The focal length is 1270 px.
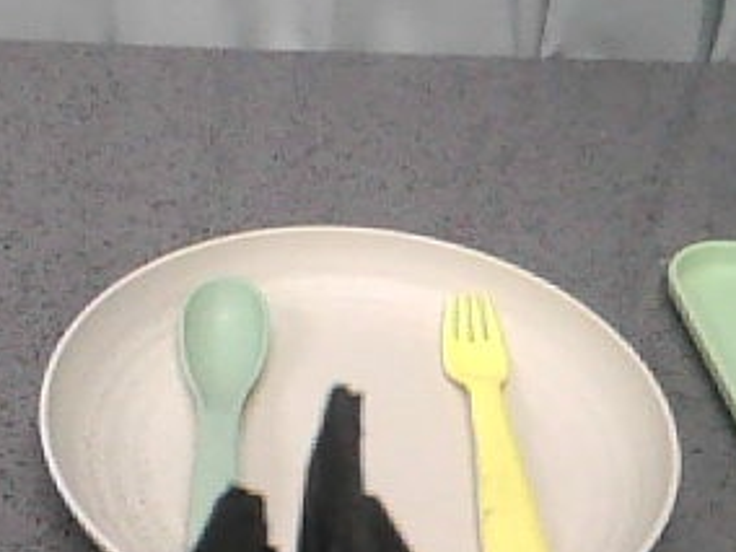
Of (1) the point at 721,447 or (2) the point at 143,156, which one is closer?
(1) the point at 721,447

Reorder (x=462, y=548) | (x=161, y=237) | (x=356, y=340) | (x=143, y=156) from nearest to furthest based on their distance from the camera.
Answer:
1. (x=462, y=548)
2. (x=356, y=340)
3. (x=161, y=237)
4. (x=143, y=156)

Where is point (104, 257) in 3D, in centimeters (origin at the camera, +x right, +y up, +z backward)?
(-11.8, 0.8, -56.7)

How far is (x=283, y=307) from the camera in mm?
529

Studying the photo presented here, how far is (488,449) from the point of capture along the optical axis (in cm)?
46.5

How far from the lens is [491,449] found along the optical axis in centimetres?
46.5

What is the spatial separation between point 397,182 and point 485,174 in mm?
48

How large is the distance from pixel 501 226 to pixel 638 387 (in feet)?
0.525

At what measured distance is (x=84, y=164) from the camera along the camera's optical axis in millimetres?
634

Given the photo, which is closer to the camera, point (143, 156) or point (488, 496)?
point (488, 496)

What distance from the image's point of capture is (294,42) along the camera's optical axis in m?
0.773

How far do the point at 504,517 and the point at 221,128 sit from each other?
0.317 meters

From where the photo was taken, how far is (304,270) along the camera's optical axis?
0.539 m

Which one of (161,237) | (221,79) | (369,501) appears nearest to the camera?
(369,501)

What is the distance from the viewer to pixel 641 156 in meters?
0.695

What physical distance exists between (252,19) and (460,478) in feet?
1.270

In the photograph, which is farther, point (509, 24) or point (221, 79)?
point (509, 24)

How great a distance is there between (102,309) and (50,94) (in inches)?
9.80

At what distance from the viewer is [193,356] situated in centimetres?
48.6

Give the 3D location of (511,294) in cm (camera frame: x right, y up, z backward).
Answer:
(5.9, -0.8, -52.9)

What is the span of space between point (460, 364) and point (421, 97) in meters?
0.264

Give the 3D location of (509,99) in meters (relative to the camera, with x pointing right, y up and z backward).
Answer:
(0.081, 0.102, -0.741)

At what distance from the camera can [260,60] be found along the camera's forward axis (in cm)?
75.5
